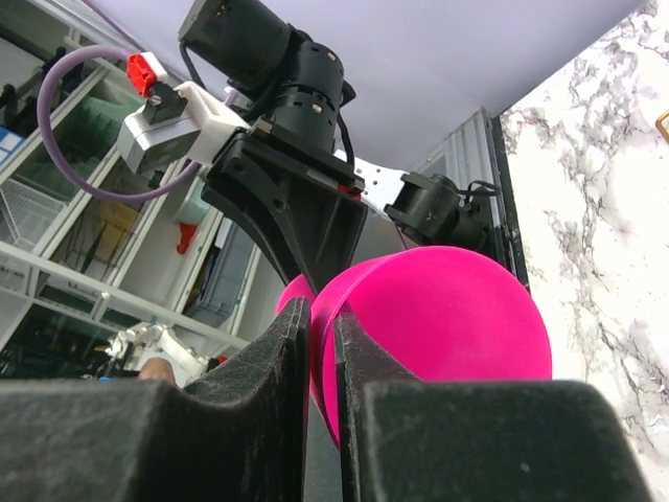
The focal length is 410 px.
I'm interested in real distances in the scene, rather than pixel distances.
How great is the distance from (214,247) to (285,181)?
2.175 m

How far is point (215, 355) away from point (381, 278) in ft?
7.102

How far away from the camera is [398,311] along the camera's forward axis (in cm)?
17.1

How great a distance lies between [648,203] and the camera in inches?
16.29

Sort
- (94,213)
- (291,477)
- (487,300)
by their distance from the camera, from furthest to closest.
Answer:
(94,213)
(487,300)
(291,477)

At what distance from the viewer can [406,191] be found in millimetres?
533

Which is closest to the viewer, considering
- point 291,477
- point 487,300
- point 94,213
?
point 291,477

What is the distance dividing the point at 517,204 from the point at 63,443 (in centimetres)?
60.9

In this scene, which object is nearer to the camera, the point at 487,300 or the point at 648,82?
the point at 487,300

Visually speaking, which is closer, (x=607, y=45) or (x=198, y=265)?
(x=607, y=45)

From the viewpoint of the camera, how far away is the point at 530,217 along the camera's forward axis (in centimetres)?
54.0

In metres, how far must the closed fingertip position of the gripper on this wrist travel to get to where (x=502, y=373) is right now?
0.076

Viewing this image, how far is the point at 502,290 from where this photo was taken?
0.154m

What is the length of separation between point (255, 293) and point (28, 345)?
4.056ft

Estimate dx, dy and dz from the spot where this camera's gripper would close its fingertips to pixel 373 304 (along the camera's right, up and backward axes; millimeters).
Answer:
(21, -1, -19)

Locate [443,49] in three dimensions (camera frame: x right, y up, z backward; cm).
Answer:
(17.6, 34.0, -67.6)

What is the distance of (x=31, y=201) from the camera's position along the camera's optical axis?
6.208ft

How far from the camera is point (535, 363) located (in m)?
0.148

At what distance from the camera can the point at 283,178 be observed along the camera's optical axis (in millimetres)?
258

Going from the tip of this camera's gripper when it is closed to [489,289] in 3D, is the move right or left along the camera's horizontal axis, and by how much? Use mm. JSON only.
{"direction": "right", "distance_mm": 65}

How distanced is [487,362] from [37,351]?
2.686 m

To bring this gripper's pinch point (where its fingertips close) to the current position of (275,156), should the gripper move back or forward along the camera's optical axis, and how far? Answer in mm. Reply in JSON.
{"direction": "forward", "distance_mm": 105}

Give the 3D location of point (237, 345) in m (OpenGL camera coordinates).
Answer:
(-0.513, -0.471, -2.104)

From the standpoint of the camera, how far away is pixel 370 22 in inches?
25.88

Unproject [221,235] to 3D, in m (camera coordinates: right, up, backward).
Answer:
(-0.674, 0.105, -2.369)

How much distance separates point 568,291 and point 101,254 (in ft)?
6.959

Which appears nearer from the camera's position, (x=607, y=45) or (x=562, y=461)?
(x=562, y=461)
